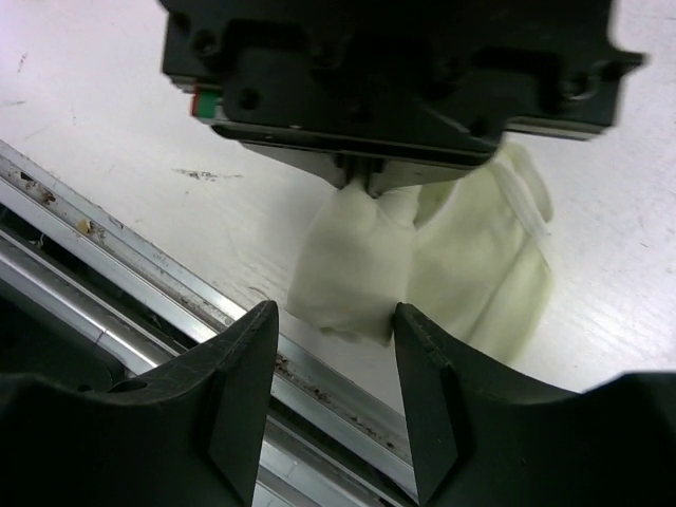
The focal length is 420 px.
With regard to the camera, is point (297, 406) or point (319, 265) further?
point (297, 406)

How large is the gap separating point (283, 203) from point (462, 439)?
0.442ft

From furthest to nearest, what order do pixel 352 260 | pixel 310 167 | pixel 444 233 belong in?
1. pixel 444 233
2. pixel 352 260
3. pixel 310 167

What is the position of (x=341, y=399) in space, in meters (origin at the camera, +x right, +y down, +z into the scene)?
(0.003, 0.067, 0.187)

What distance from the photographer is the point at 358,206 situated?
0.149 metres

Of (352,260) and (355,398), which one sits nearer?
(352,260)

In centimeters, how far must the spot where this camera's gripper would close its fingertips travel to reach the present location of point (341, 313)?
1.2

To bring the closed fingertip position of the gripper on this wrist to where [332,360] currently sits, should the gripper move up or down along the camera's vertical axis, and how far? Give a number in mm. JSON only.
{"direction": "down", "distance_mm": 29}

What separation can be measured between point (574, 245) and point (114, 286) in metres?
0.210

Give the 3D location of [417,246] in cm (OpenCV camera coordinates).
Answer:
(3.5, -0.2, 17.7)

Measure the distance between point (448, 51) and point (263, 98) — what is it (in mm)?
33

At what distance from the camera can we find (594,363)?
0.593 feet

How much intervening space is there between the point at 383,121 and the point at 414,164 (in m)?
0.022

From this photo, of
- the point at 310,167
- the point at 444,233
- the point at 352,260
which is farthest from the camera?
the point at 444,233

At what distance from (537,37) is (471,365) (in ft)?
0.200

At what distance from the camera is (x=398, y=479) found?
0.188 metres

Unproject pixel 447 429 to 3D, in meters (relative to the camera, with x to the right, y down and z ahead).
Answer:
(0.020, 0.032, 0.075)

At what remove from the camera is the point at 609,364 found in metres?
0.181

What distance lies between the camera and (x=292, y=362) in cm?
18.7

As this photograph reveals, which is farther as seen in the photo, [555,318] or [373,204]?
[555,318]

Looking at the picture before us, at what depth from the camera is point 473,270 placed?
176 mm

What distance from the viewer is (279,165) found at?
0.183 meters

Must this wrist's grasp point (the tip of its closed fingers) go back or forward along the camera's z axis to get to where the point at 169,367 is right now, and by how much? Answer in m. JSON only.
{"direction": "back", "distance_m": 0.062}

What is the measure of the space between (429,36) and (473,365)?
63mm

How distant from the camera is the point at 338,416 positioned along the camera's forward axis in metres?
0.189

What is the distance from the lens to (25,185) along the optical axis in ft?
0.635

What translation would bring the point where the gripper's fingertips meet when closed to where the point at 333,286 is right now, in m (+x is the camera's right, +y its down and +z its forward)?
(0.002, -0.006, 0.005)
